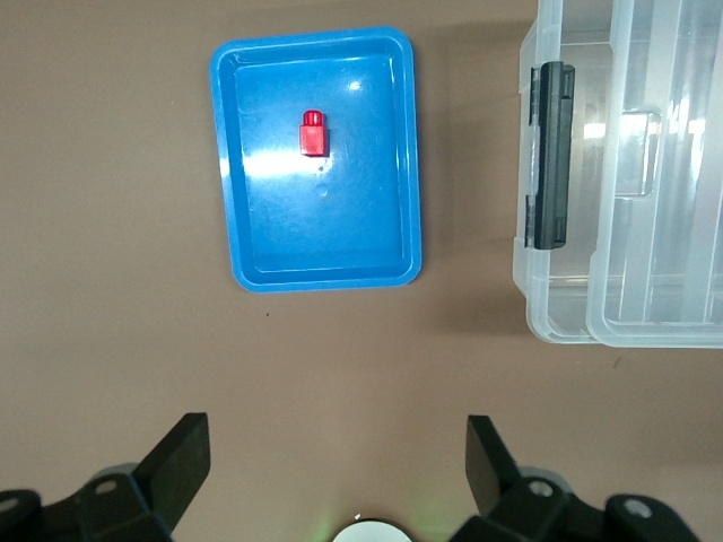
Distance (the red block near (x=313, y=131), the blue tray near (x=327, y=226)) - 0.13m
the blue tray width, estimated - 0.26m
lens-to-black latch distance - 0.42m
